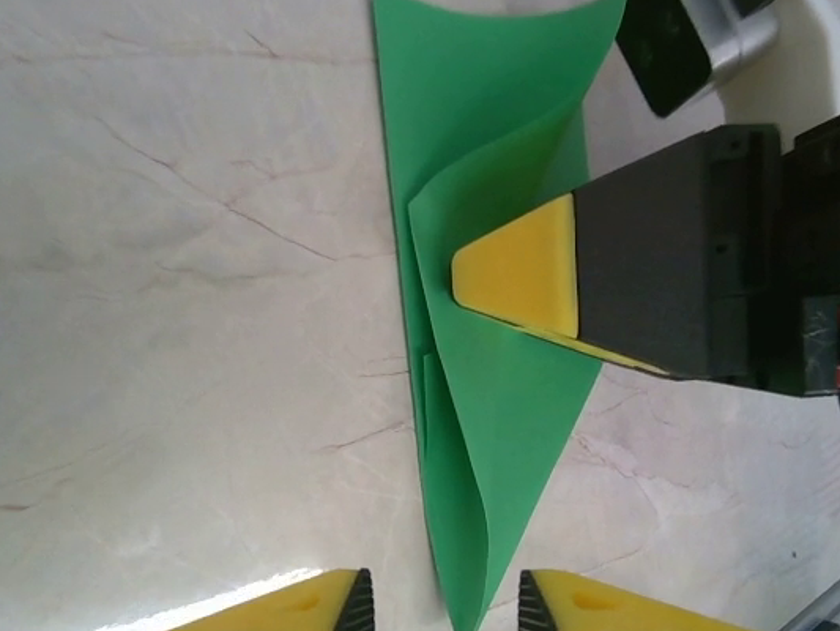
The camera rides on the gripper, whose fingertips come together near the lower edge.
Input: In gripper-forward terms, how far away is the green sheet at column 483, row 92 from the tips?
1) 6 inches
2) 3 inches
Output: 1
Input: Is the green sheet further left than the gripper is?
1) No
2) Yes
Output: 1
